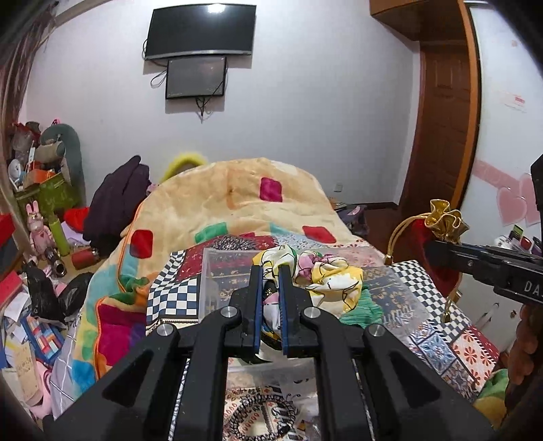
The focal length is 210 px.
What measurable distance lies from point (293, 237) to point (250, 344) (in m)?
0.445

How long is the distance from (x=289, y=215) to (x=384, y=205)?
1930mm

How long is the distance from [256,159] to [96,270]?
0.756m

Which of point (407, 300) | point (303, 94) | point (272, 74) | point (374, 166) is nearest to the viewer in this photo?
point (407, 300)

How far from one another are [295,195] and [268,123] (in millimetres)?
891

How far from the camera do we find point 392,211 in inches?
83.29

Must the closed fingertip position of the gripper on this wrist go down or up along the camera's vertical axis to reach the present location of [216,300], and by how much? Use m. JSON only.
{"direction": "down", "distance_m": 0.077}

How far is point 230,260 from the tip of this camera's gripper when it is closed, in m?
0.153

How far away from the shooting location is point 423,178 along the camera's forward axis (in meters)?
1.702

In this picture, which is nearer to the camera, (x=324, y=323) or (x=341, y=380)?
(x=341, y=380)

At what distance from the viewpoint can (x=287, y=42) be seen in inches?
43.88

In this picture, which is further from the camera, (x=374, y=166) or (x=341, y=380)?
(x=374, y=166)

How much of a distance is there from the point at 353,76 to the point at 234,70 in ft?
3.200

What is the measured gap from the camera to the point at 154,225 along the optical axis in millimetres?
561

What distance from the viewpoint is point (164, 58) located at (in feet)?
3.089

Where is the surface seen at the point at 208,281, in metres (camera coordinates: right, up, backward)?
(-0.070, -0.068, -0.216)

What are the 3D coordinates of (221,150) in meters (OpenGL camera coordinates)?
(-0.364, 0.496, -1.415)

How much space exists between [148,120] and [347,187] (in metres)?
1.776

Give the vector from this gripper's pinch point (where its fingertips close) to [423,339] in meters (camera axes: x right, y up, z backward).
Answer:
(0.234, -0.152, -0.086)

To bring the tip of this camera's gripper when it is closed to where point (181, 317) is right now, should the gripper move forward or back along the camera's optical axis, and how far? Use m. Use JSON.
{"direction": "forward", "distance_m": 0.104}

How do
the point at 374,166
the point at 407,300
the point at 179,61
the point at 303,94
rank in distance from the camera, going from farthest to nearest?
the point at 374,166 → the point at 303,94 → the point at 179,61 → the point at 407,300

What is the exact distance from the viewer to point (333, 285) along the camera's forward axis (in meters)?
0.113

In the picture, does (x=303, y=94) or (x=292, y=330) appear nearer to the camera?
(x=292, y=330)

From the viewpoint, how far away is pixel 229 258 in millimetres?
268

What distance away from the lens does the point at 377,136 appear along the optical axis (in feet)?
5.579

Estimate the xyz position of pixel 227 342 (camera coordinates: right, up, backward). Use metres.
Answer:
(-0.017, -0.046, -0.066)

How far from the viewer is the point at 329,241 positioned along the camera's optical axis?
1.912 ft
